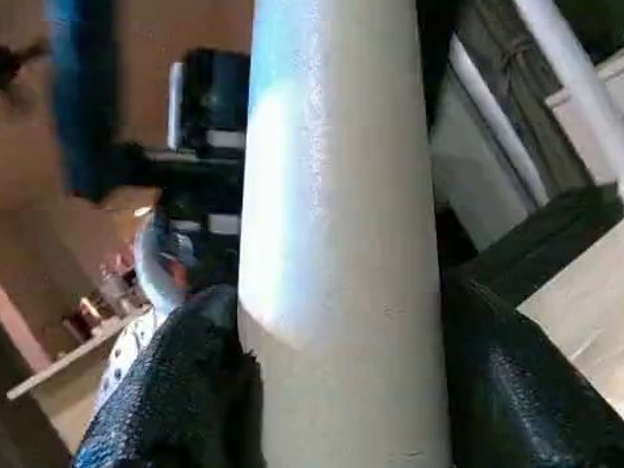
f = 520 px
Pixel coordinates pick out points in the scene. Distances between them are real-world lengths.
From the spot at pixel (417, 172) to the spot at pixel (511, 459) it is 5 centimeters.
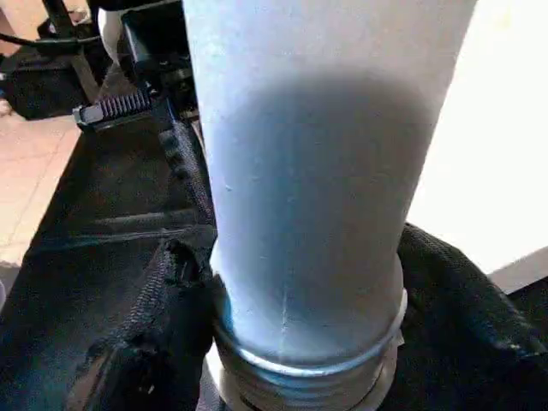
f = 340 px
From the spot at pixel (251, 89) to the tube at pixel (307, 198) it is 2 centimeters.
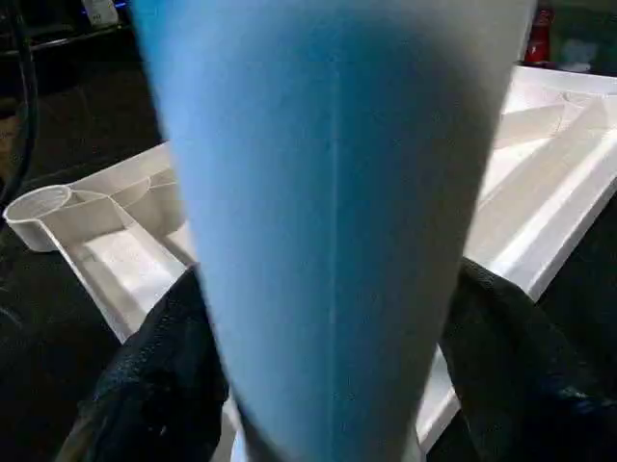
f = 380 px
From the spot at pixel (132, 175) to the spot at pixel (492, 322) it is 38 centimeters.
